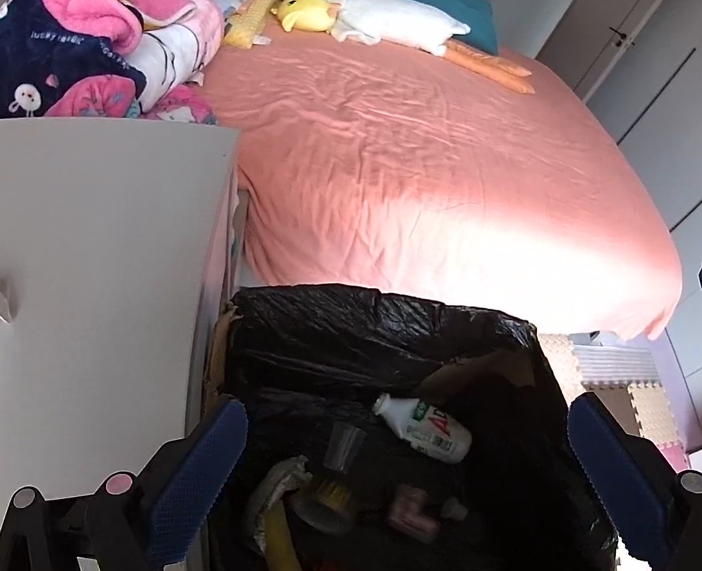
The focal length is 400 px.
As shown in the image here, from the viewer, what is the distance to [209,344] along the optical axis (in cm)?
29.2

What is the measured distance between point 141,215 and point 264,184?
501 millimetres

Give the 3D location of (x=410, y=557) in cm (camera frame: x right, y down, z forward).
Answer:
(6.1, 32.8, 39.2)

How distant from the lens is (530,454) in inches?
14.43

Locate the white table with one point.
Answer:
(56, 248)

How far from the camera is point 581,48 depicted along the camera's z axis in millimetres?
2042

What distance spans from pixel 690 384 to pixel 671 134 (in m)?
1.368

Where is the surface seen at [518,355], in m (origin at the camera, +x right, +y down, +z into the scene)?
(0.178, 0.075, 0.391)

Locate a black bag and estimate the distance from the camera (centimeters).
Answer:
(383, 325), 38.0 centimeters

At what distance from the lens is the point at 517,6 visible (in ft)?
9.653

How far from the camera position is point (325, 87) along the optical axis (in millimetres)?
940

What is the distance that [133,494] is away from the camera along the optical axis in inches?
2.56

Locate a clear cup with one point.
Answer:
[345, 447]

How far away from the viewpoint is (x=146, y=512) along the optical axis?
6.2 centimetres

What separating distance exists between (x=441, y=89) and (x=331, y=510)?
1.186 m

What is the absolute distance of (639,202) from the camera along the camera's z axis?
1.125 metres

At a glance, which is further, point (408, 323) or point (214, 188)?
point (408, 323)

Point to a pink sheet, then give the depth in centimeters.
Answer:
[422,164], 86.2 centimeters

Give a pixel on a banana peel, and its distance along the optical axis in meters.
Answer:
[287,557], 0.365 meters

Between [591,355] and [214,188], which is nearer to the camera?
[214,188]

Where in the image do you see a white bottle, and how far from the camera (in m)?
(425, 428), 0.478 m

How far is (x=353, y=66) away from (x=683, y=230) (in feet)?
5.834

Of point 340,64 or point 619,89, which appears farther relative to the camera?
point 619,89
